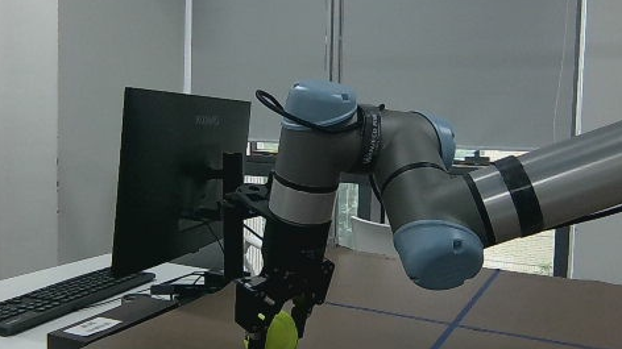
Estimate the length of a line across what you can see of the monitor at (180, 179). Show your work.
Real span ≈ 31.7 cm
Edges: (174, 261), (187, 93)
Span in pixels = √((187 − 174)² + (261 − 93)²) = 169 px
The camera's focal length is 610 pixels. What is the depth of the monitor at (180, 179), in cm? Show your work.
Distance = focal length × real span / span in pixels = 610 × 31.7 / 169 = 114.4 cm
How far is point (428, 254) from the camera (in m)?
0.54
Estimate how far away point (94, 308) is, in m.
1.24
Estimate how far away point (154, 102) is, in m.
1.04
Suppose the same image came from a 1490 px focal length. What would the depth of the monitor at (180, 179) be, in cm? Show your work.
Distance = focal length × real span / span in pixels = 1490 × 31.7 / 169 = 279.5 cm
